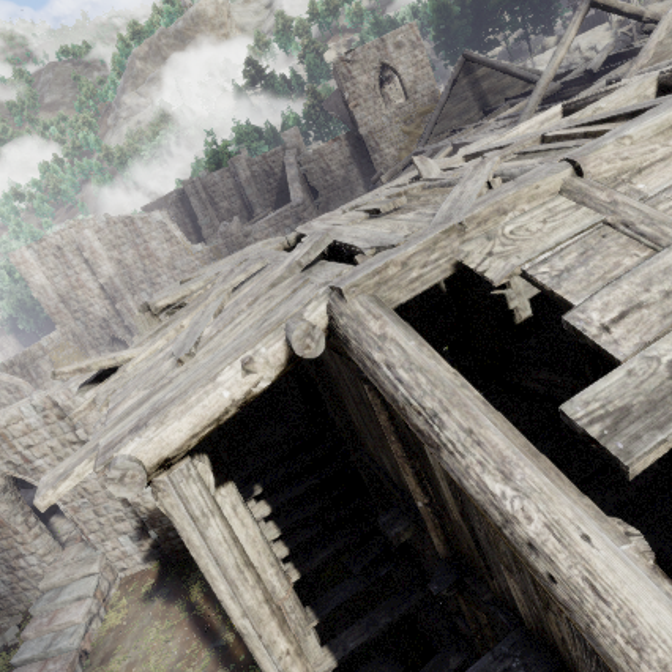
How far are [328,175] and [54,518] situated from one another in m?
27.4

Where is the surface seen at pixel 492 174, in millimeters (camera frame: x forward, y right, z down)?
(5917, 1876, -1928)

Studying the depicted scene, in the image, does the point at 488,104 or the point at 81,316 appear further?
the point at 81,316

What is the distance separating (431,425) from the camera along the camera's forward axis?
11.6 ft

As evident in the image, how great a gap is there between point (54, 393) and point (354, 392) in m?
13.4

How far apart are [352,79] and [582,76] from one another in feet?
53.6

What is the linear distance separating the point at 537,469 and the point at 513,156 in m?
5.52

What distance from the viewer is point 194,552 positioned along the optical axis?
4684 millimetres

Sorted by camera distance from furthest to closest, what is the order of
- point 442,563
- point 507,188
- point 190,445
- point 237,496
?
1. point 237,496
2. point 442,563
3. point 507,188
4. point 190,445

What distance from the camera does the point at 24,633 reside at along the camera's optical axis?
1733 centimetres

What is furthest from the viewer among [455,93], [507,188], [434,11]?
[434,11]

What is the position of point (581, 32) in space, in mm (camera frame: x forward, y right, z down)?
(44206, 22047, -27244)

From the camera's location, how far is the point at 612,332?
3669 millimetres

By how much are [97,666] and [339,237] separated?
670 inches

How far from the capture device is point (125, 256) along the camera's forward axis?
3547 centimetres

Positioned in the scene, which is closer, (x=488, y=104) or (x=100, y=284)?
(x=488, y=104)

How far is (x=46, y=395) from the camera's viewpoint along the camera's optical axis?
16.4m

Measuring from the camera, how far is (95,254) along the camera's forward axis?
35.2 metres

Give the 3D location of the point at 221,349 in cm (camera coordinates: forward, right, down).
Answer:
(498, -110, 13)

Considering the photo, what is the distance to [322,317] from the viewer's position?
15.0ft

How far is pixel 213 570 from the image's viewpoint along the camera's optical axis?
4689 millimetres

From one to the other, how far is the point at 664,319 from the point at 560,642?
8.14 feet

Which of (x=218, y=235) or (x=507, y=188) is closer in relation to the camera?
(x=507, y=188)
